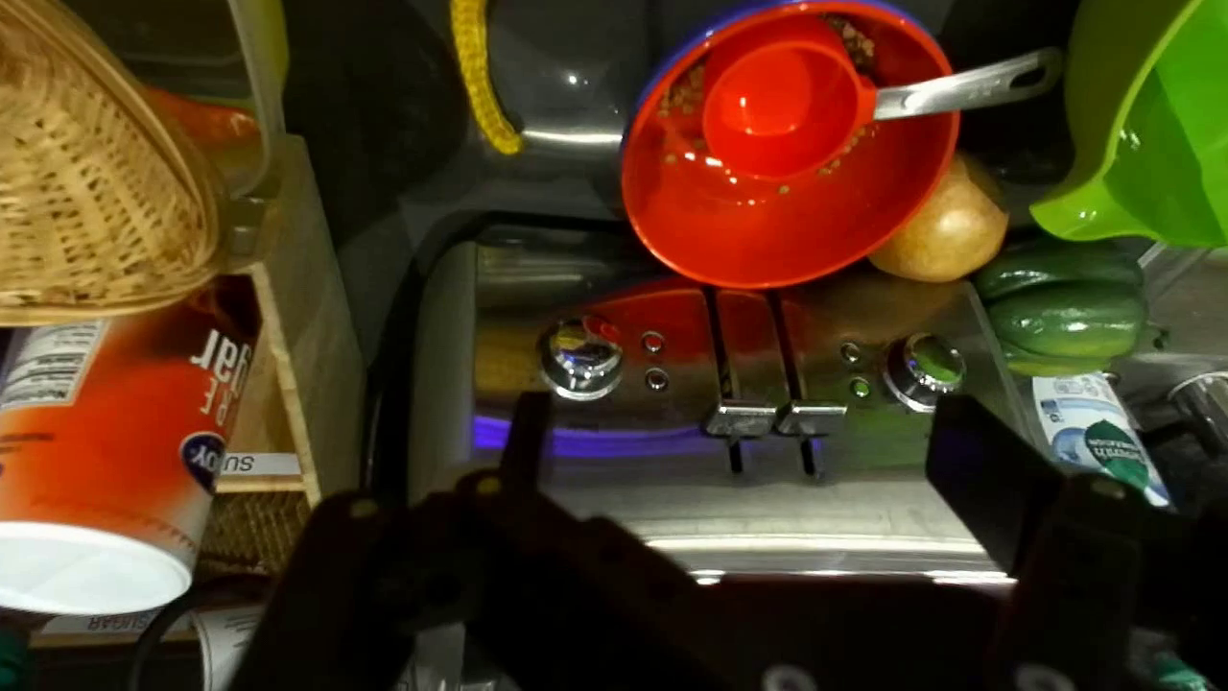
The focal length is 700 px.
estimated depth of the round chrome knob (centimeters): 28.9
estimated depth of the red measuring cup (centimeters): 30.3
estimated depth of the red bowl (centimeters): 34.4
estimated depth of the toaster (centimeters): 28.4
the round chrome knob width (real) (centimeters): 3.4
